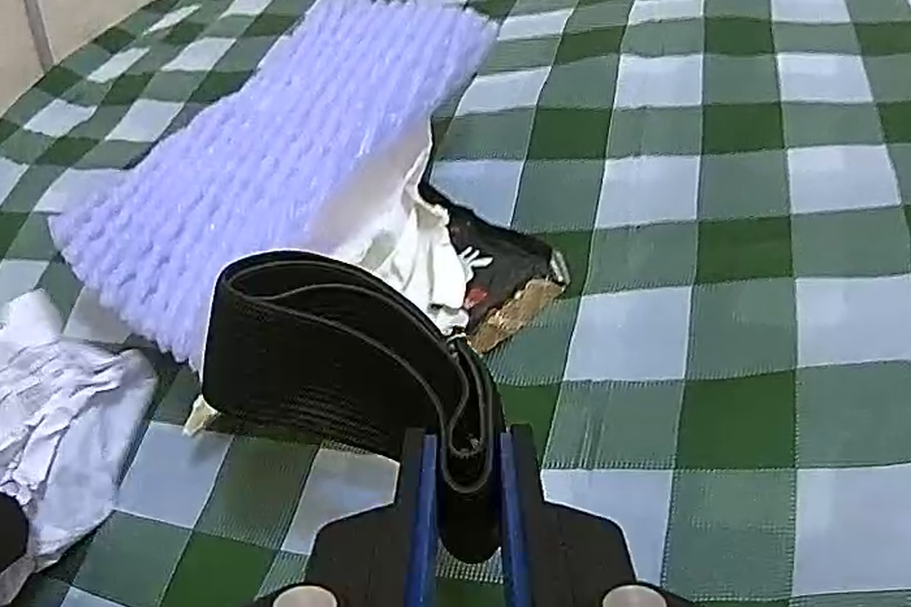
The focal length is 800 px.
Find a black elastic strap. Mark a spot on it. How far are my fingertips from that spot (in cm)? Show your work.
Where the fingertips would meet: pixel (470, 483), depth ≈ 12.9 cm
Black elastic strap: pixel (310, 343), depth ≈ 13.2 cm
Forward = object depth − fingertip depth = 13.2 − 12.9 = 0.3 cm
Right of the fingertips ≈ -2.7 cm
Down from the fingertips ≈ -2.3 cm
Straight-line distance = √(forward² + right² + down²) = √(0.3² + (-2.7)² + (-2.3)²) = 3.6 cm
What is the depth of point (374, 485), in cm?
19.4
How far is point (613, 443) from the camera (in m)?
0.183
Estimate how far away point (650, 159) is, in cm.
25.3
